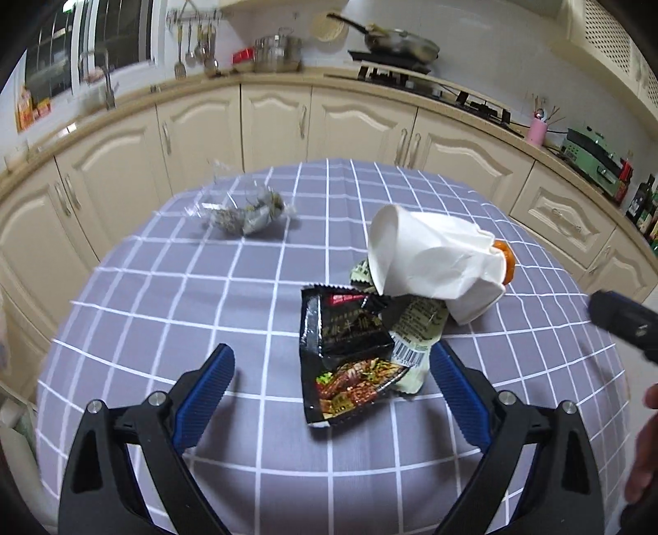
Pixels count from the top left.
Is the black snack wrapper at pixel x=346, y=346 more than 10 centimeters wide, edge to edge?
No
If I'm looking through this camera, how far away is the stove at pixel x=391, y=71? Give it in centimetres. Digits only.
72.7
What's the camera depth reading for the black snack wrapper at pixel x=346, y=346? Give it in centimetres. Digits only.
12.0
